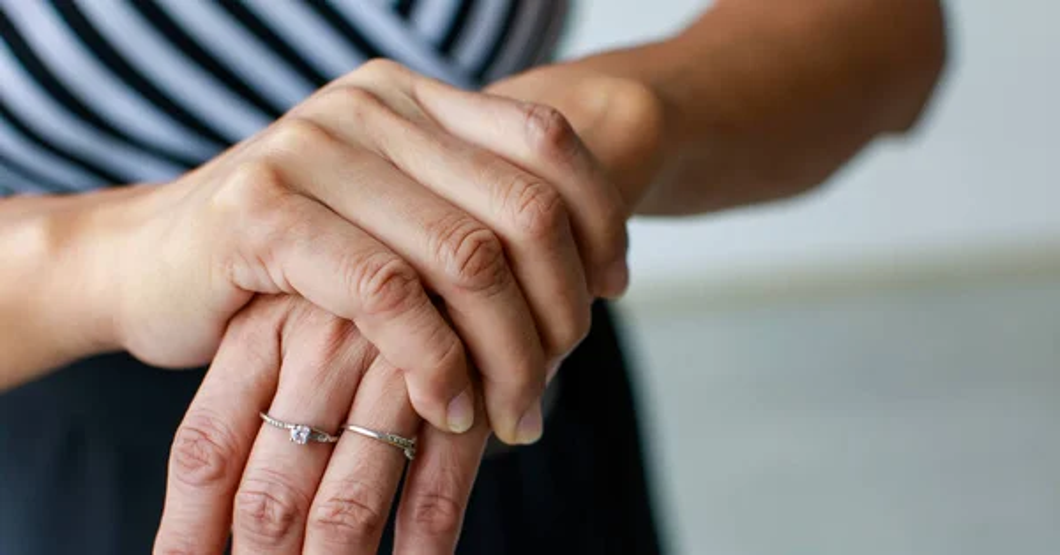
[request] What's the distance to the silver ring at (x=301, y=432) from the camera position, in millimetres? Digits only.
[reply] 438
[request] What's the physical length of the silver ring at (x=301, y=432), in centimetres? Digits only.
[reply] 1.9
